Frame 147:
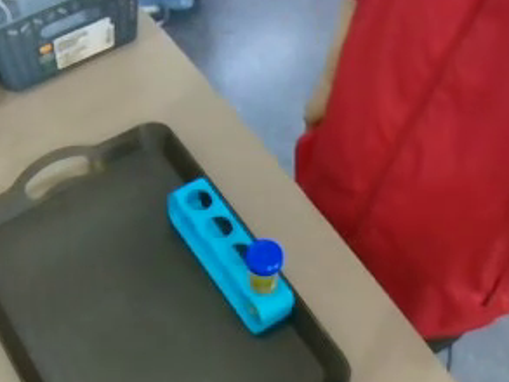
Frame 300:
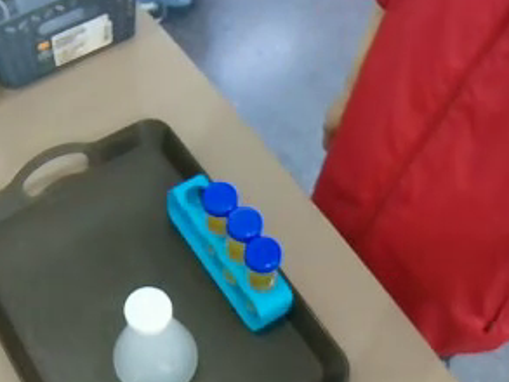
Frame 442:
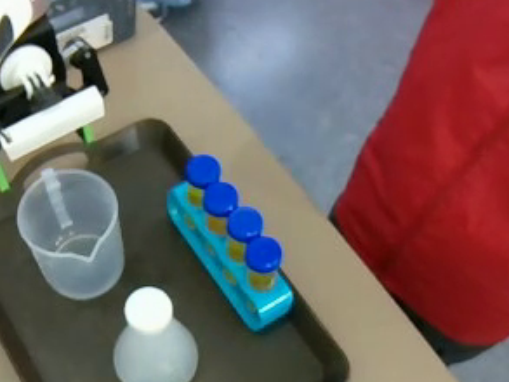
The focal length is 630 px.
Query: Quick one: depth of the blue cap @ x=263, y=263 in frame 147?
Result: 0.559 m
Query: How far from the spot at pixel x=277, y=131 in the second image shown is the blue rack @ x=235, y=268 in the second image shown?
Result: 1.379 m
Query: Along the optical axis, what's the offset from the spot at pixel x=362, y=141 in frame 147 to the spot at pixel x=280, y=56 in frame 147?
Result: 1.490 m
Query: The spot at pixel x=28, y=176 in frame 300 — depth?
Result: 0.691 m
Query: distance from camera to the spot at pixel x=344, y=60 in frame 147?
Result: 0.673 m
